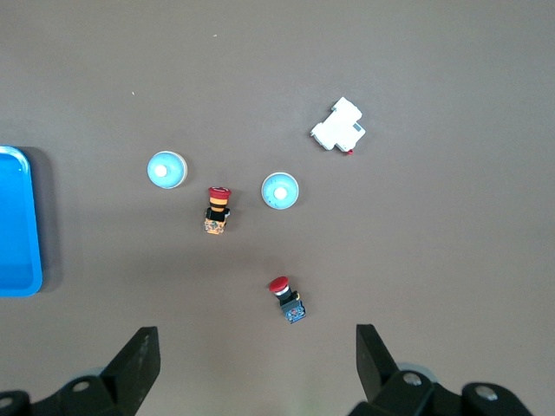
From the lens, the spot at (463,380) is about 649 mm away.
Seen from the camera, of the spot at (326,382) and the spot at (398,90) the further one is the spot at (326,382).
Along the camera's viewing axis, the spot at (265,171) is 584 mm out.
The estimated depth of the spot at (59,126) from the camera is 571 mm.
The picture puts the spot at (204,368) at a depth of 646 mm.
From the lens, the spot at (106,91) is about 561 mm away.
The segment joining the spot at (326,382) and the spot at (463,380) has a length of 268 mm.
